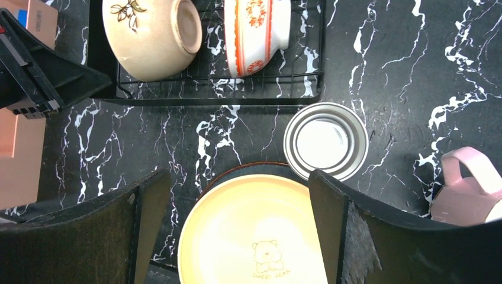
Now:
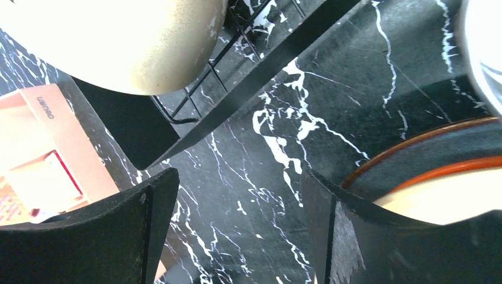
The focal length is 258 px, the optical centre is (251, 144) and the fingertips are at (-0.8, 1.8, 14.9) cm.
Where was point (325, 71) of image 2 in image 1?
[247, 122]
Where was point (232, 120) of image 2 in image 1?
[187, 118]
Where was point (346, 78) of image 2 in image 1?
[253, 130]
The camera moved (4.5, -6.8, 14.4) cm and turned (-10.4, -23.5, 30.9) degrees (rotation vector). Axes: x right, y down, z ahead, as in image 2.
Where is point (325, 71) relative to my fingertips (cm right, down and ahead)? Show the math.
Match in image 1: (247, 122)
Lens distortion: small
Without the rotation = (247, 122) rotated by (10.4, 23.5, -30.9) degrees = (329, 48)
Shift in y = 48 - 71 = -23 px
Pixels from centre = 48 - 144 = -96 px
Depth = (focal length × move down - pixels from centre × move ahead) / shift = (258 × (-6.8) - (-96) × 14.4) / (-23) = (-1754.4 - (-1382.4)) / (-23) = -372 / (-23) = 16.2 cm
Right of the camera = (x - centre x) × depth / focal length = (325 - 251) × 16.2 / 258 = 4.6 cm
Down from the camera = (y - centre y) × depth / focal length = (71 - 144) × 16.2 / 258 = -4.6 cm
Offset = (right, down, depth) - fingertips = (4.6, -4.6, 16.2) - (-0.8, 1.8, 14.9) = (5.4, -6.4, 1.3) cm
Would the fingertips close on that exact spot? no
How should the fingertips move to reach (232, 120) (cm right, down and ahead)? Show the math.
Match in image 1: (187, 118)
Lens distortion: small
Without the rotation = (187, 118) rotated by (10.4, 23.5, -30.9) degrees = (272, 81)
Shift in x = 272 - 232 = 40 px
Pixels from centre = 272 - 251 = 21 px
Depth = (focal length × move right - pixels from centre × move ahead) / shift = (258 × 4.5 - 21 × 14.4) / 40 = (1161 - 302.4) / 40 = 858.6 / 40 = 21.5 cm
Right of the camera = (x - centre x) × depth / focal length = (232 - 251) × 21.5 / 258 = -1.6 cm
Down from the camera = (y - centre y) × depth / focal length = (120 - 144) × 21.5 / 258 = -2.0 cm
Offset = (right, down, depth) - fingertips = (-1.6, -2.0, 21.5) - (-0.8, 1.8, 14.9) = (-0.8, -3.8, 6.6) cm
Would the fingertips close on that exact spot? no
